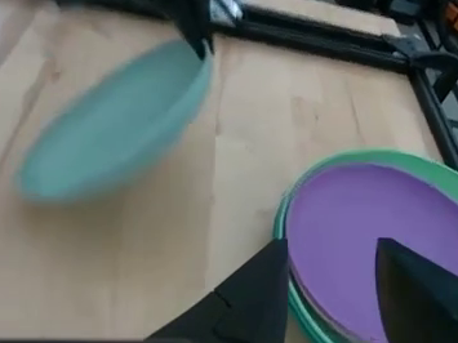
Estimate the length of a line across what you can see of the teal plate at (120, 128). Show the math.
True size ≈ 18.6 cm
Edges: (26, 197), (212, 58)
Size in pixels = √((212 − 26)² + (197 − 58)²) = 232 px
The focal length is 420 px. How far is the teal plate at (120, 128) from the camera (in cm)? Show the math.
Distance from the camera = focal length × true size ÷ size in pixels = 420 × 18.6 ÷ 232 = 33.7 cm
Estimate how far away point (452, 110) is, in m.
2.336
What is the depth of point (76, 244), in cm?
34.0
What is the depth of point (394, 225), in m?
0.399
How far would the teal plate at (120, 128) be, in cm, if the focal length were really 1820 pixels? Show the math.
Distance from the camera = focal length × true size ÷ size in pixels = 1820 × 18.6 ÷ 232 = 145.9 cm
